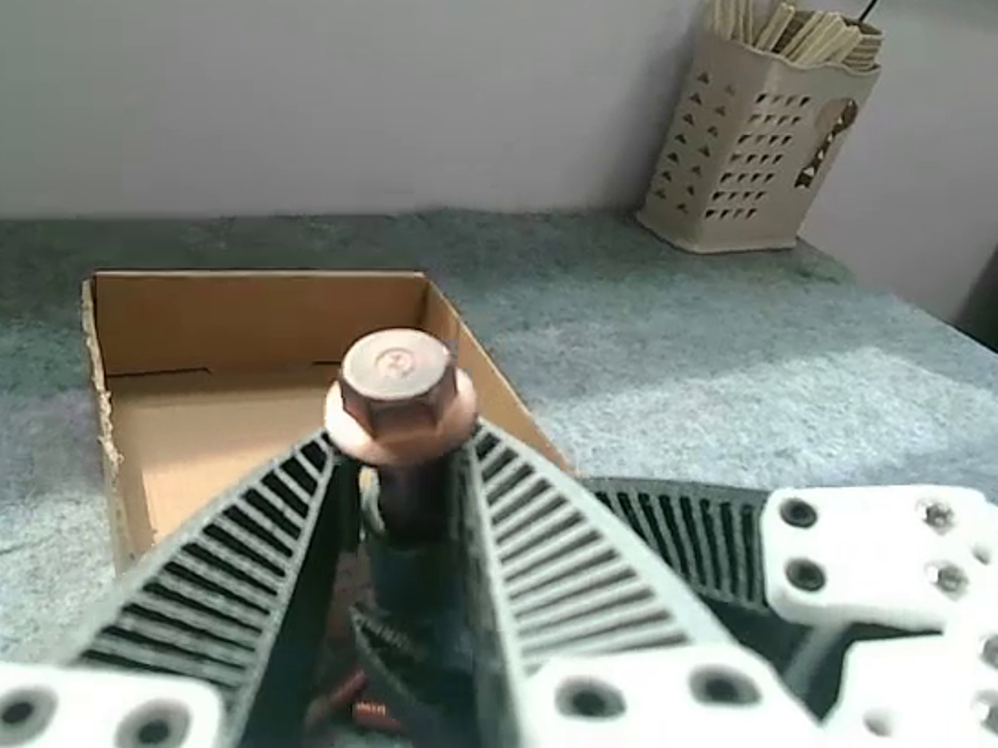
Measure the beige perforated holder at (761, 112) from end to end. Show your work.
Physical size ≈ 15.0 cm
Opposite edges: (719, 250), (788, 61)
Size in pixels = √((788 - 719)² + (250 - 61)²) = 201 px
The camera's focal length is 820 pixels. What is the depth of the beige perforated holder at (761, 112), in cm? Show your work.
Distance from the camera = focal length × physical size / size in pixels = 820 × 15.0 / 201 = 61.2 cm
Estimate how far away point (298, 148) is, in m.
0.524
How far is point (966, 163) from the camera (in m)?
0.888
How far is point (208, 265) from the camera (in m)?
0.468
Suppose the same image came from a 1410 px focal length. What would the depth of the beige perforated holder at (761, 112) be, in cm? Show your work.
Distance from the camera = focal length × physical size / size in pixels = 1410 × 15.0 / 201 = 105.2 cm
